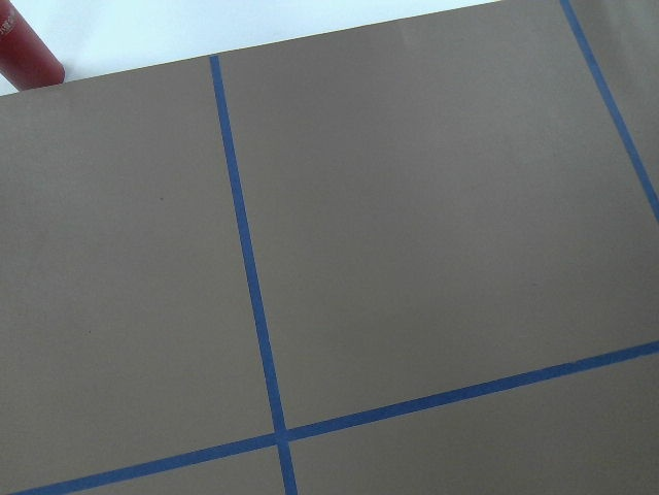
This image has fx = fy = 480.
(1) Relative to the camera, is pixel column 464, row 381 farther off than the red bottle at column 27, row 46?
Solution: no
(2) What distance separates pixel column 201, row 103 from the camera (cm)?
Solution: 50.9 cm.
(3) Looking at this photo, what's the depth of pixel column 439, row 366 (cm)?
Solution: Pixel column 439, row 366 sits about 43.2 cm away.
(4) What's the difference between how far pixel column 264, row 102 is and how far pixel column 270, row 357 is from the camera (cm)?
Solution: by 7.3 cm
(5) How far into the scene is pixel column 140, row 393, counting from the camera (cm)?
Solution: About 42.7 cm from the camera.
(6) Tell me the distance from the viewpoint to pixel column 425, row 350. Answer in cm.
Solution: About 43.6 cm.
